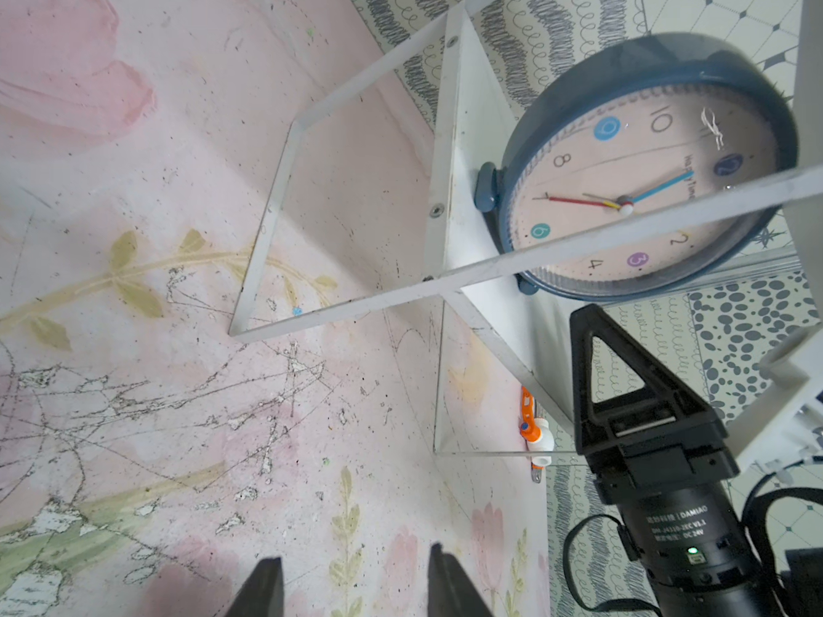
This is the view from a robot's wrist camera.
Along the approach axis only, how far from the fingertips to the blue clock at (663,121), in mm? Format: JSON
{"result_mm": 134}

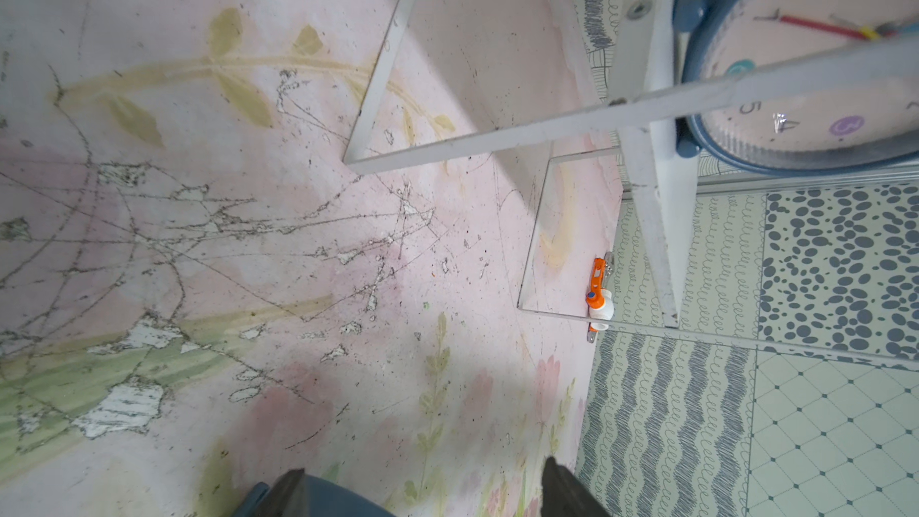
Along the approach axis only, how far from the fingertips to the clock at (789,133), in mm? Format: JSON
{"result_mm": 121}

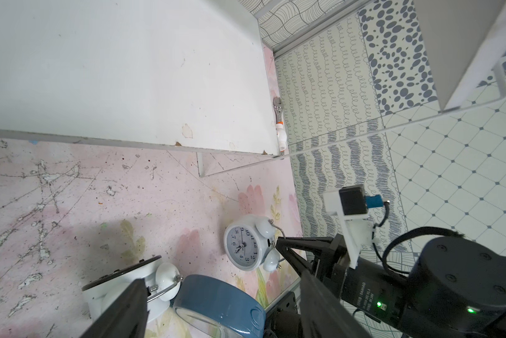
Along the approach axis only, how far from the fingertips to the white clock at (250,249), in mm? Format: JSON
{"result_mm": 200}

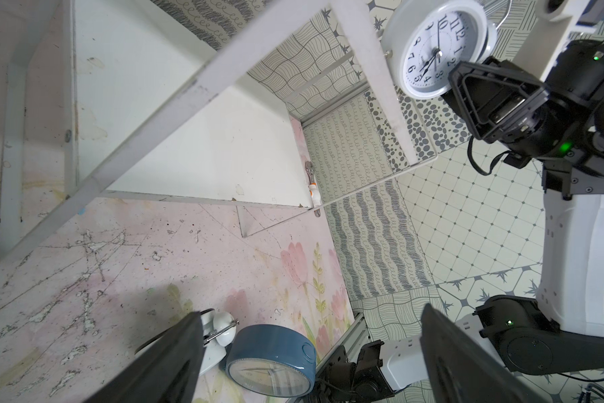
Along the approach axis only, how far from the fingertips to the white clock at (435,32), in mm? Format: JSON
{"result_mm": 180}

